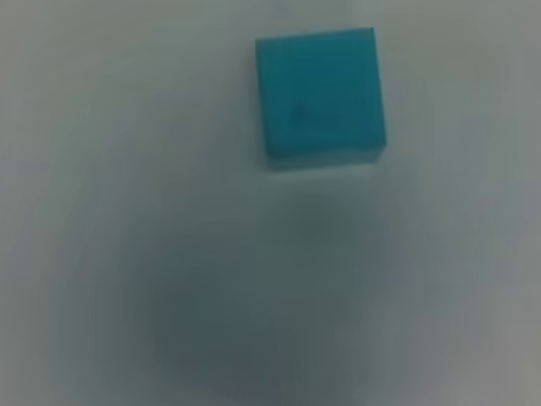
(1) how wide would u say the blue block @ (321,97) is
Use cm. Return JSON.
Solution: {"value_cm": 3.9}
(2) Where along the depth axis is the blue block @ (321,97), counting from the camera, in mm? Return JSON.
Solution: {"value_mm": 323}
